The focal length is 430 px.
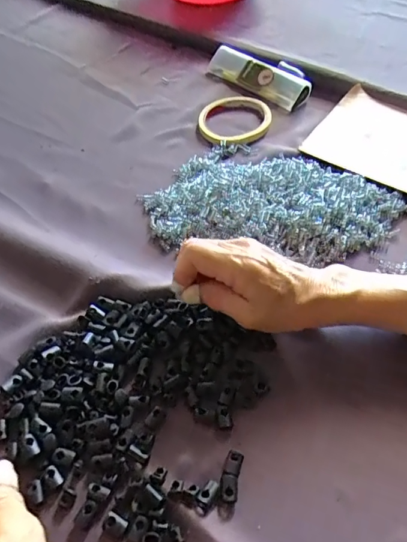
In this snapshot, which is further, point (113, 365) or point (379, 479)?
point (113, 365)

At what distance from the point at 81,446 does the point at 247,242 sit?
18.2 cm

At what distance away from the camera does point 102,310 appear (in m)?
0.36

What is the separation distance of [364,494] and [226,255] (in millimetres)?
177

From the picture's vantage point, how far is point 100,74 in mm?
629

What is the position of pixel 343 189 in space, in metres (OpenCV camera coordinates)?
(0.144, -0.084, 0.428)

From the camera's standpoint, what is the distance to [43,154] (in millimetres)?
509

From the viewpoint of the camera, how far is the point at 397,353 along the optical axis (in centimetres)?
33.5

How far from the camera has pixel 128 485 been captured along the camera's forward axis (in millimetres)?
285

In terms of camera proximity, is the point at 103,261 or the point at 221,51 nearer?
the point at 103,261

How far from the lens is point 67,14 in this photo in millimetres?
772

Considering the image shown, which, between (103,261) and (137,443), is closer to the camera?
(137,443)

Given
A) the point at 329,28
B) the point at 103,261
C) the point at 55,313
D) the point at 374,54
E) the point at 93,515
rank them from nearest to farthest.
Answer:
1. the point at 93,515
2. the point at 55,313
3. the point at 103,261
4. the point at 374,54
5. the point at 329,28

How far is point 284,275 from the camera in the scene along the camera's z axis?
12.06 inches

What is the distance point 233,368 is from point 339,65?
46.9cm

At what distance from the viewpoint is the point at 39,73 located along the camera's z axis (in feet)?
2.07

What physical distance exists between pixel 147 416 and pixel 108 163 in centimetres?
30.2

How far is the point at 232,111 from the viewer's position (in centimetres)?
54.8

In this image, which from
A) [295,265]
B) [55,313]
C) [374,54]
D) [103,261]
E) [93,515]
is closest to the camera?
[93,515]

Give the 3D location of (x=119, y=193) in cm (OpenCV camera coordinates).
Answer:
(-9.1, -8.5, 46.3)

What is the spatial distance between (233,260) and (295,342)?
9.5cm

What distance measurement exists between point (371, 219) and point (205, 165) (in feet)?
0.61

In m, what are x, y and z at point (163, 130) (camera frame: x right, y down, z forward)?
(-0.050, -0.178, 0.530)
